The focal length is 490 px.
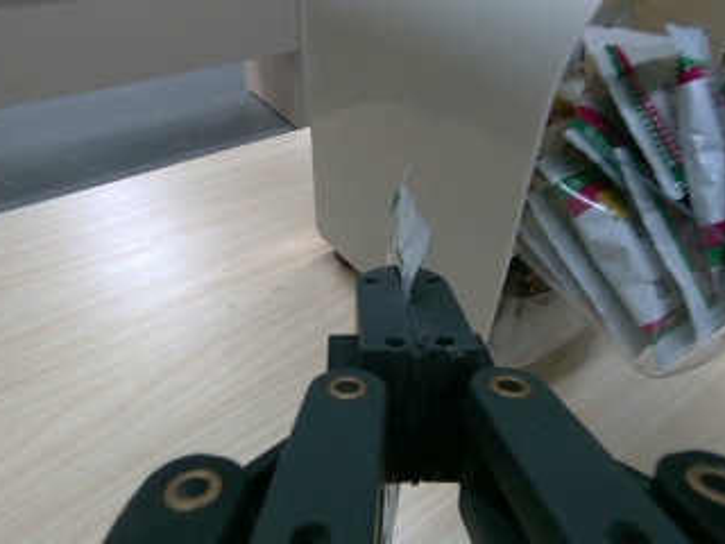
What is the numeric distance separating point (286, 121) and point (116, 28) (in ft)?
2.313

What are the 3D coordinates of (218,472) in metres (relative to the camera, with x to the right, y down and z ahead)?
(-0.017, 0.024, 0.057)

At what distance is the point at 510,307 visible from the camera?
220 mm

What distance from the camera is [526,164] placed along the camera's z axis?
0.563 ft

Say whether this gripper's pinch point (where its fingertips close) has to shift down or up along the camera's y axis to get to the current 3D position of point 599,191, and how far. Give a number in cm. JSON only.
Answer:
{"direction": "up", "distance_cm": 3.5}

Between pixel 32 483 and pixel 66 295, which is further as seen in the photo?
pixel 66 295

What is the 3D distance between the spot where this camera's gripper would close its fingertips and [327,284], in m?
0.226

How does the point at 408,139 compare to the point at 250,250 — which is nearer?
the point at 408,139

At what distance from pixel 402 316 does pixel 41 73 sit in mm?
1549

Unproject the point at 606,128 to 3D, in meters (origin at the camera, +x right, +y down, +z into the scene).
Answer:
(0.083, -0.049, 0.168)

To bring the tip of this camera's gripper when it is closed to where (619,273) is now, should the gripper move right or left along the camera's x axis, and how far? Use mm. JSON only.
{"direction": "right", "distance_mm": 80}

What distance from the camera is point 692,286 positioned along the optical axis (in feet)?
0.523

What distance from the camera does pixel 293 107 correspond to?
1824 millimetres

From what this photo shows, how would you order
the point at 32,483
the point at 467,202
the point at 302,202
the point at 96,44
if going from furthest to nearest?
1. the point at 96,44
2. the point at 302,202
3. the point at 32,483
4. the point at 467,202

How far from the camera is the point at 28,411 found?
25.9 centimetres

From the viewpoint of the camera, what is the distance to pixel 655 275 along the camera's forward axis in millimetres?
164

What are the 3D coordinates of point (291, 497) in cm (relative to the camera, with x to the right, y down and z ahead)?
(-0.7, 2.3, 5.1)

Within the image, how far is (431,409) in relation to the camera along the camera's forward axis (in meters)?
0.083

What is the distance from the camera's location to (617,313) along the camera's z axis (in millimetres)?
175

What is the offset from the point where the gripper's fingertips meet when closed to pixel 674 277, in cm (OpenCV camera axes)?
(9.3, -0.6, 4.6)

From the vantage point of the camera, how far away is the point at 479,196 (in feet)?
0.649

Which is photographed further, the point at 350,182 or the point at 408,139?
the point at 350,182

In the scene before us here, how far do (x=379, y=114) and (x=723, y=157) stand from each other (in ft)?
0.449

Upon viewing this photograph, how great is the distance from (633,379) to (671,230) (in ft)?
0.505

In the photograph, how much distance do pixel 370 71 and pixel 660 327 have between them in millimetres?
158

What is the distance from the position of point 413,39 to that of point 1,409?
27.9 cm

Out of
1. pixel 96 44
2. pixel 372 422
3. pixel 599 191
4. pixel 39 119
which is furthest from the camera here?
pixel 39 119
